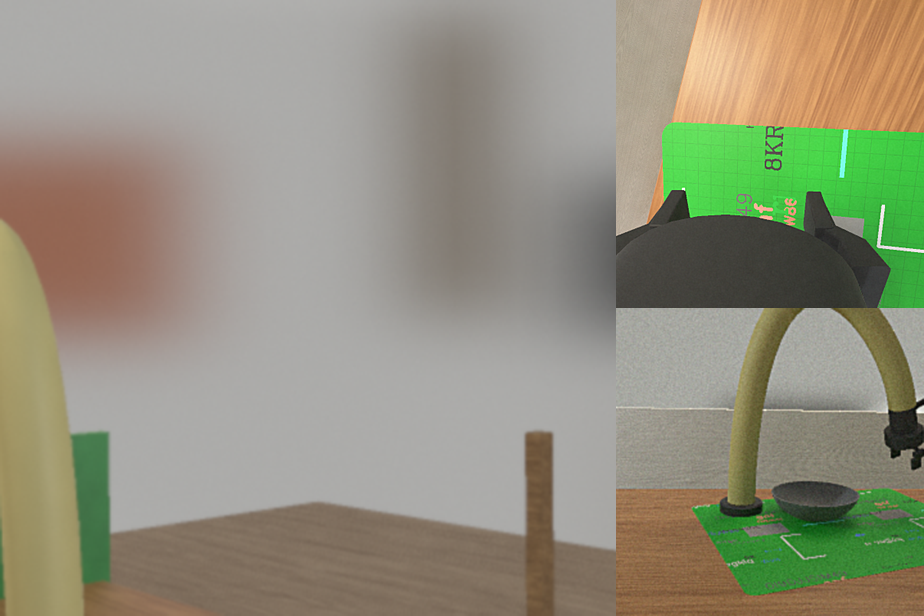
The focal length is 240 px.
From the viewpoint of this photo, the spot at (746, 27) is 203 mm away.
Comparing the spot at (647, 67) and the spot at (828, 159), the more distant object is the spot at (647, 67).
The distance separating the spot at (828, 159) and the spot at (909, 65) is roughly 97 mm.
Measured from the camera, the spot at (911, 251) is 210 mm away.
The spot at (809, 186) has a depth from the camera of 214 mm.
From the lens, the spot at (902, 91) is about 194 mm away.
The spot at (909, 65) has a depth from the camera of 190 mm.
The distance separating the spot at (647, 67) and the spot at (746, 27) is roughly 544 mm.
